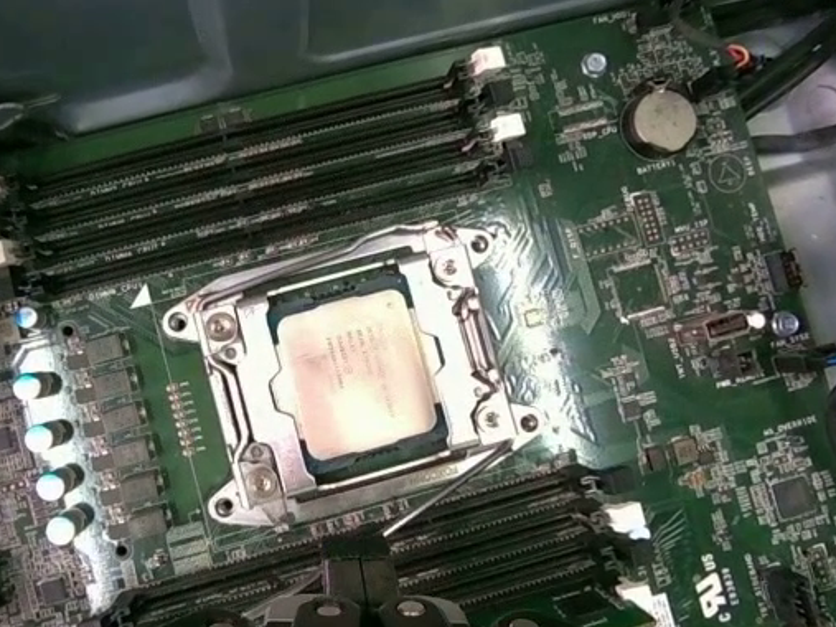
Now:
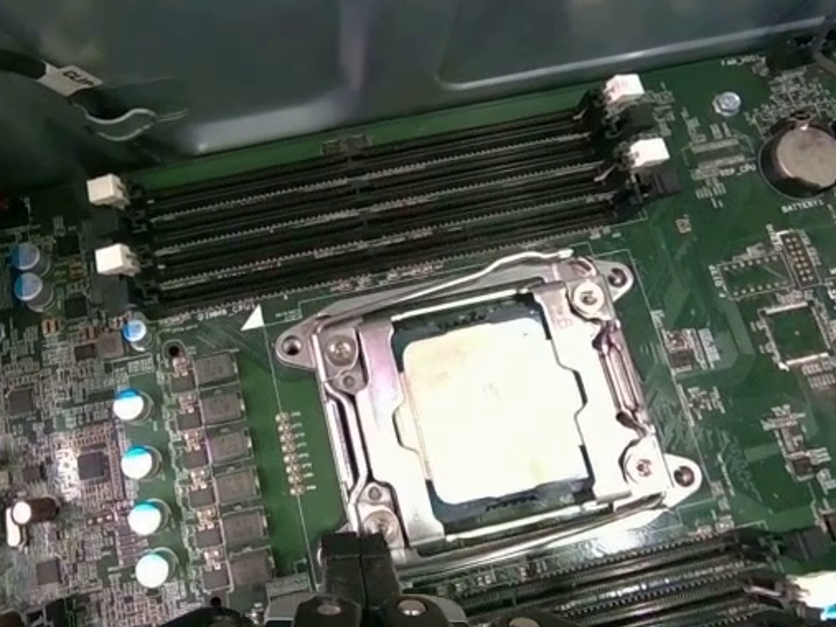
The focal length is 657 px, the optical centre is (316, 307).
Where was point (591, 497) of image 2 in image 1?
[445, 447]
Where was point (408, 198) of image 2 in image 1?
[284, 173]
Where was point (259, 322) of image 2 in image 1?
[147, 300]
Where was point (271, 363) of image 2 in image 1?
[159, 338]
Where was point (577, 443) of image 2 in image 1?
[435, 400]
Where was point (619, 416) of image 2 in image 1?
[474, 374]
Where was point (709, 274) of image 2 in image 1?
[565, 237]
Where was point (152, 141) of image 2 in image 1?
[30, 123]
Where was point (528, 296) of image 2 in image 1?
[394, 267]
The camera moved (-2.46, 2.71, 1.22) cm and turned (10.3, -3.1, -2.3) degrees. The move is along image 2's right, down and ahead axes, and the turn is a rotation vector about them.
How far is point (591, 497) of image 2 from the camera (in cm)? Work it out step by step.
Match in image 1: (445, 447)
Lens distortion: small
With the camera's turn undone = (445, 447) rotated by (-10.3, 3.1, 2.3) degrees = (483, 586)
Disparity in x = 483 - 591 = -108 px
Pixels from centre = 483 - 316 = 167 px
Depth = (focal length · move right - pixels from centre · move ahead) / disparity = (657 · (-2.46) - 167 · 1.22) / (-108) = (-1616.22 - 203.74) / (-108) = -1819.96 / (-108) = 16.9 cm
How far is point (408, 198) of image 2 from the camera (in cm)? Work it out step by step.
Match in image 1: (284, 173)
Lens distortion: small
With the camera's turn undone = (284, 173) rotated by (-10.3, 3.1, 2.3) degrees = (323, 293)
Disparity in y = 293 - 198 = 95 px
Pixels from centre = 293 - 307 = -14 px
Depth = (focal length · move down - pixels from centre · move ahead) / disparity = (657 · 2.71 - (-14) · 1.22) / 95 = (1780.47 - (-17.08)) / 95 = 1797.55 / 95 = 18.9 cm
